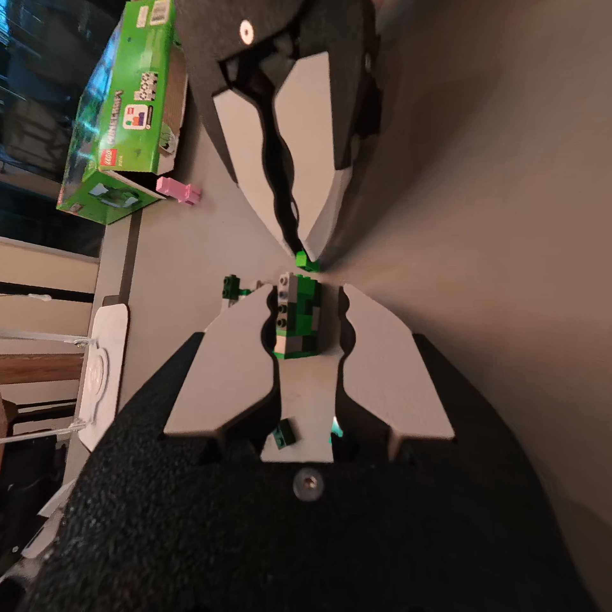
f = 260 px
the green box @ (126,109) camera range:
31 centimeters
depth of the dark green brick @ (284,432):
17 centimeters
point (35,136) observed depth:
293 centimeters
